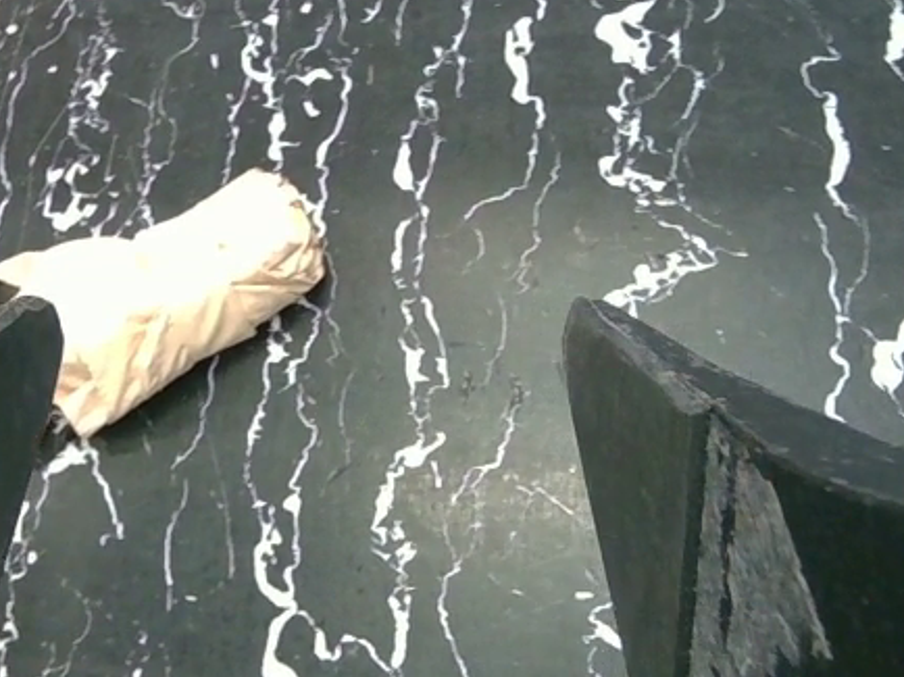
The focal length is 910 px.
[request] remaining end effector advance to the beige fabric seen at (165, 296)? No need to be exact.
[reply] Something like 0.14 m.
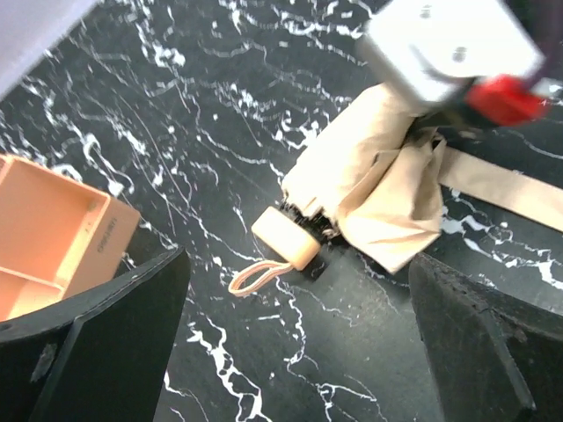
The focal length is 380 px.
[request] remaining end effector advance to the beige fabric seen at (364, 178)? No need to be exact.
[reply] Something like 0.10 m.
